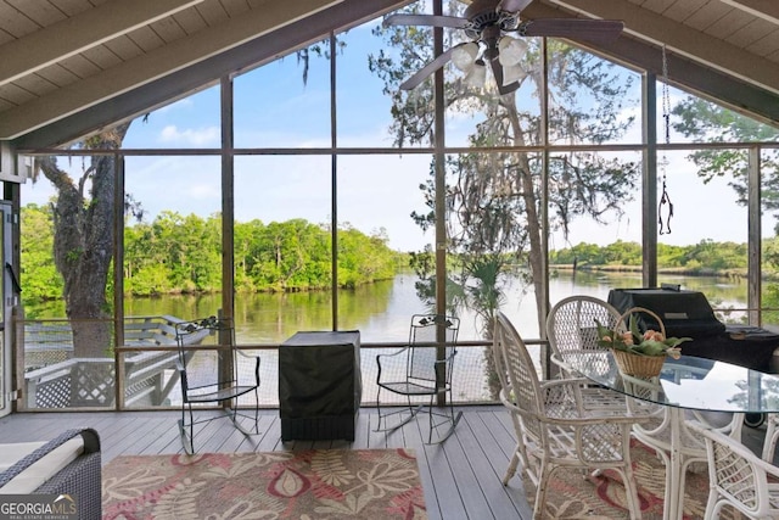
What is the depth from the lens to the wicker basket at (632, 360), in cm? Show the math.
Edge pixels: (639, 307), (639, 379)
True size across the view ≈ 36.5 cm
Apparent size = 379 − 307 = 72 px
Focal length ≈ 450 px
Depth = focal length × true size / apparent size = 450 × 36.5 / 72 = 228.1 cm
